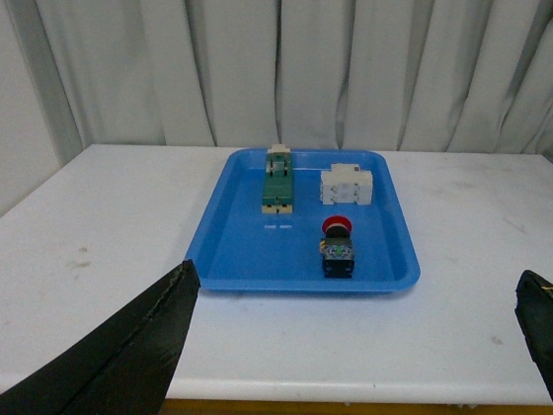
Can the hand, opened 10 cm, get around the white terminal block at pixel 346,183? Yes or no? Yes
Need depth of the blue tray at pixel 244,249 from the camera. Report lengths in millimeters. About 508 mm
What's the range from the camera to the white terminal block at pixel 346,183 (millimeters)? About 581 mm
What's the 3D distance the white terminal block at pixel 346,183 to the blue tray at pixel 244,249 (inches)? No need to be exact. About 7 in
